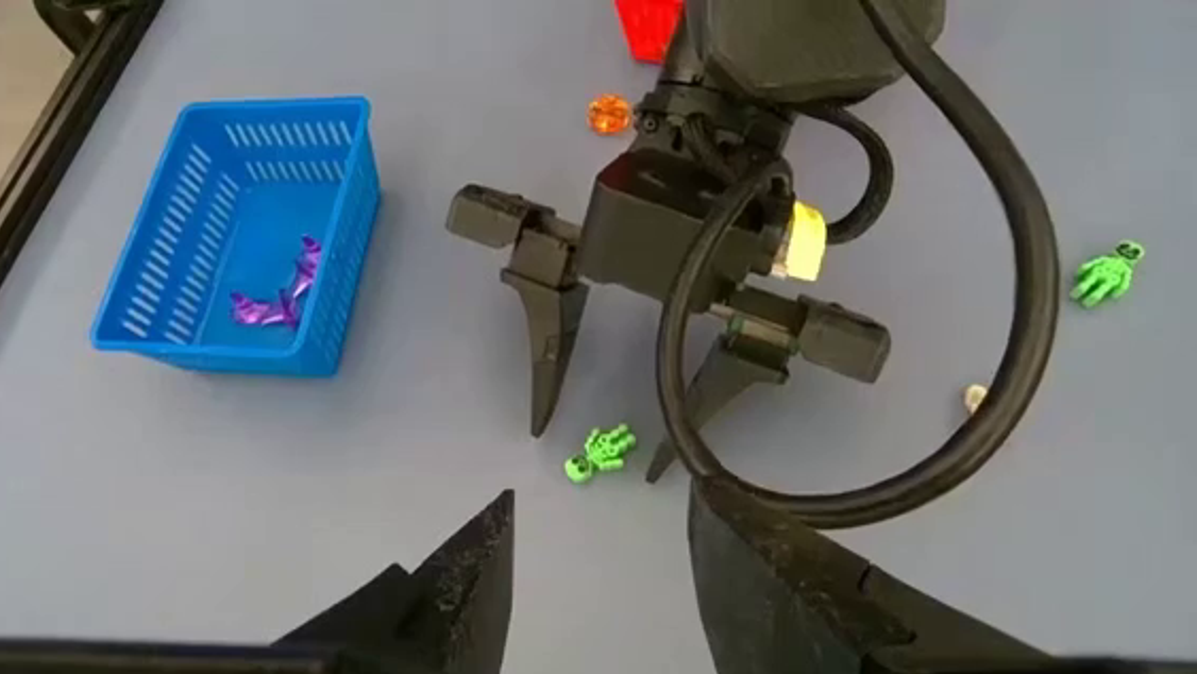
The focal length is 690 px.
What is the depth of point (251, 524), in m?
0.335
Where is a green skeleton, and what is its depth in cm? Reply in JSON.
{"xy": [1104, 275], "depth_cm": 30.5}
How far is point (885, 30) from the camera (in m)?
0.160
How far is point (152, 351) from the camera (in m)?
0.316
